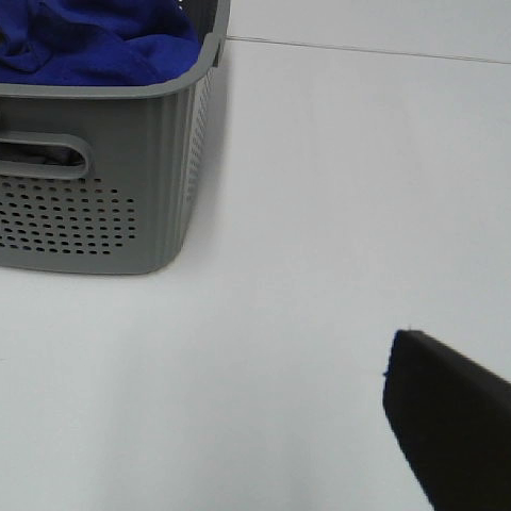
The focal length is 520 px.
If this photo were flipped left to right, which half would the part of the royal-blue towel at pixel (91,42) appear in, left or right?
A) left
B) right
B
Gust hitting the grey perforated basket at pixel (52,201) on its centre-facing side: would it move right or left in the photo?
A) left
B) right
A
